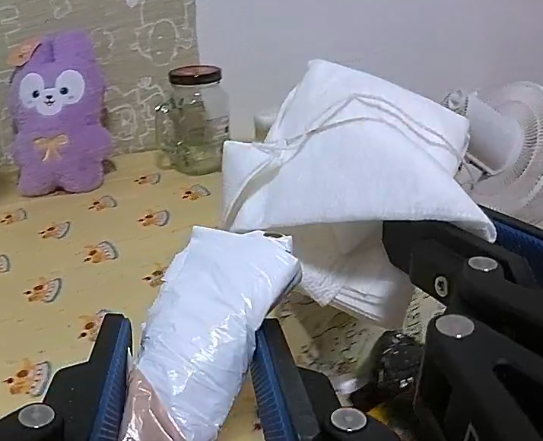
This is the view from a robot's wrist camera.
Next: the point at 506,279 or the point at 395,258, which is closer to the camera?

point at 506,279

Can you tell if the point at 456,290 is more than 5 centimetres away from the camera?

Yes.

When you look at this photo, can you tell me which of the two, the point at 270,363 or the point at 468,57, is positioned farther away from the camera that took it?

point at 468,57

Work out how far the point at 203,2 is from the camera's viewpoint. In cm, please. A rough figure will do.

65

